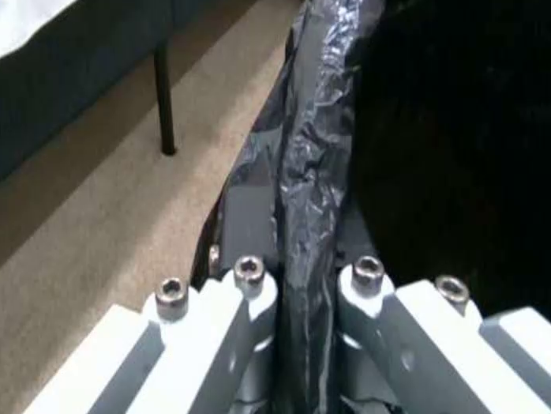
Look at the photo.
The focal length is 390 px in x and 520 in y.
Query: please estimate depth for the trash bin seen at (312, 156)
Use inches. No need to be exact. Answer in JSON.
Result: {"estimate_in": 4}
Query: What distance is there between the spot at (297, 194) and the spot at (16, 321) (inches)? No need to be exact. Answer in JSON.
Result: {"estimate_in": 22}
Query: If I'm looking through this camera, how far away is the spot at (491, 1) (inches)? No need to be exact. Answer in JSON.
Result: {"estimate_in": 7}
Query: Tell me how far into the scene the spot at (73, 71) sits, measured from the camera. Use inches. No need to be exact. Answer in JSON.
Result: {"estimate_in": 17}
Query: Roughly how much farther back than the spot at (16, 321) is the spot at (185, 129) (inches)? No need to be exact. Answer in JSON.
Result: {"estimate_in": 11}
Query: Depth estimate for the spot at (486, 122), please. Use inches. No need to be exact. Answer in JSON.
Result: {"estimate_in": 8}
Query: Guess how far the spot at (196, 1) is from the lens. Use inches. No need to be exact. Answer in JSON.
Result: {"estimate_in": 25}
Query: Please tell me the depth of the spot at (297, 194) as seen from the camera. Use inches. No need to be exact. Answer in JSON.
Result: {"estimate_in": 4}
